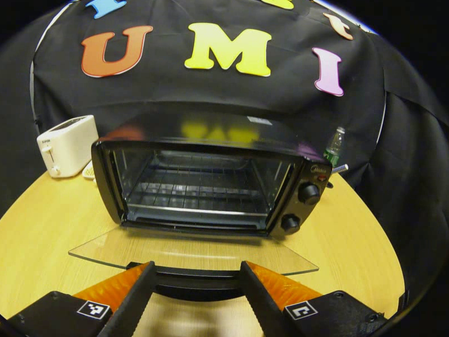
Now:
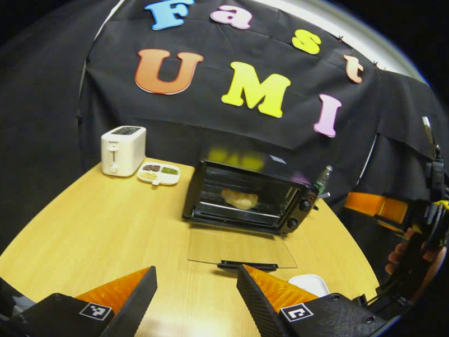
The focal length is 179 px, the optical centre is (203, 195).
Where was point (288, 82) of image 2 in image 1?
[267, 35]
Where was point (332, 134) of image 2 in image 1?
[339, 92]
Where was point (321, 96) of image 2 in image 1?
[315, 50]
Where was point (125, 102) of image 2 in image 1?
[75, 94]
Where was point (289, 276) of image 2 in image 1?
hidden
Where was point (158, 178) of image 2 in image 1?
hidden
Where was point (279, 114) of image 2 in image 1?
[266, 72]
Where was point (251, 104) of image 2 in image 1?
[225, 64]
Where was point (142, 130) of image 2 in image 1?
[86, 119]
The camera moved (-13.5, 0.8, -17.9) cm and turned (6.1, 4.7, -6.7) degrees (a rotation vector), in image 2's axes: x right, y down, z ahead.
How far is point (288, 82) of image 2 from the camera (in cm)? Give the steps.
Match in image 1: (267, 35)
Lens distortion: too large to triangulate
Depth ≈ 64.9 cm
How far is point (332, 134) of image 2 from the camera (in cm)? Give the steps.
Match in image 1: (339, 92)
Lens distortion: too large to triangulate
Depth ≈ 73.4 cm
